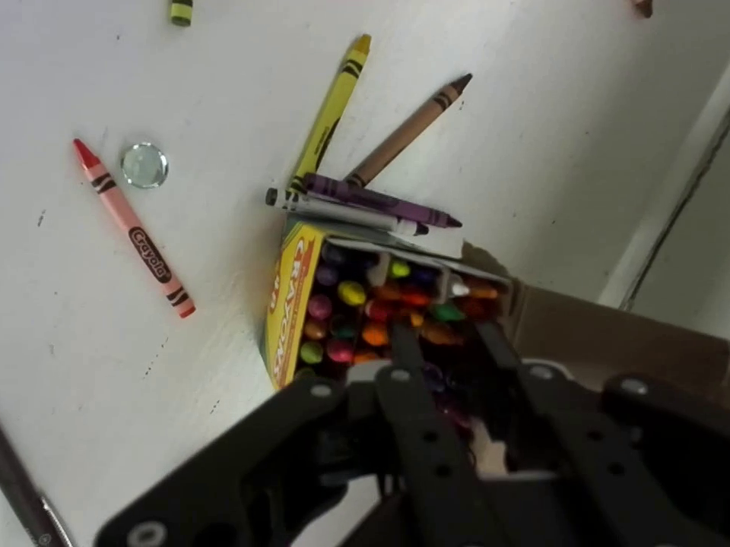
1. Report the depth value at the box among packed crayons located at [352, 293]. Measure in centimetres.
~18.9 cm
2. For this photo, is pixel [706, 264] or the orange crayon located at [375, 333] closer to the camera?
the orange crayon located at [375, 333]
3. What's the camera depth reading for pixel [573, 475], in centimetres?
~9.4 cm
